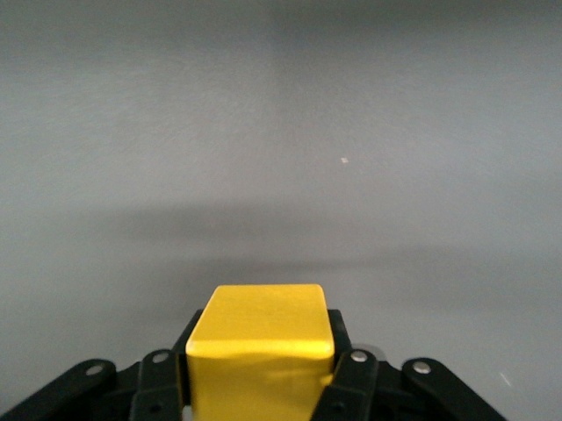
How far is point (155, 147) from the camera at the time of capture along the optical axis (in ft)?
0.948

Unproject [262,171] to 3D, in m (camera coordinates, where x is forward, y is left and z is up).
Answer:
(0.287, 0.017, 0.034)

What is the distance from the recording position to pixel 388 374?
11.2 cm

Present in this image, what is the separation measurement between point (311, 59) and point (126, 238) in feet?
0.730

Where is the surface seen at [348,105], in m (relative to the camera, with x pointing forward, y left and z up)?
(0.273, -0.052, 0.085)

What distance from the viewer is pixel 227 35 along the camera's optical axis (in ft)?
0.878

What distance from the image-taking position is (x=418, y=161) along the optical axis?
27.8 centimetres

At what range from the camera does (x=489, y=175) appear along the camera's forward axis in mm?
277

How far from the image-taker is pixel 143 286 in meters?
0.316

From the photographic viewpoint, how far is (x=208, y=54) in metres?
0.271

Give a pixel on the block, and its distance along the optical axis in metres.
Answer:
[260, 337], 0.115 metres

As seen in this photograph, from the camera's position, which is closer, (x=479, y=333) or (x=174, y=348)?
(x=174, y=348)

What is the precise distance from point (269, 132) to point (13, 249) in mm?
266

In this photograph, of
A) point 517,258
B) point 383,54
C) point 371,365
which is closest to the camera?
point 371,365

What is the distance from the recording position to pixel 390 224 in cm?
29.0

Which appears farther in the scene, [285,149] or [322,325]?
[285,149]

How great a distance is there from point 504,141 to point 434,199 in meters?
0.070

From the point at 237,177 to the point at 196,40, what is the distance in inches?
4.48
